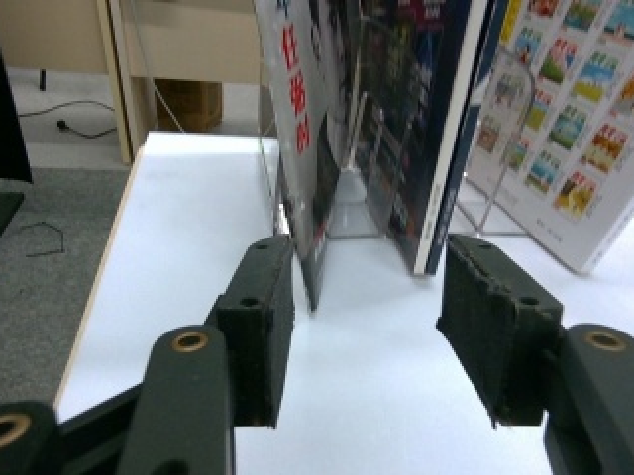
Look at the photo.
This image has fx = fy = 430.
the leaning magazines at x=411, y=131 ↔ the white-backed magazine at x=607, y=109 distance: 0.136 metres
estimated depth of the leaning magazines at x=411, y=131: 0.266 metres
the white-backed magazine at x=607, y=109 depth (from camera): 0.276 metres
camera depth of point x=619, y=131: 0.270 metres
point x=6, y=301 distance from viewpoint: 1.048 metres
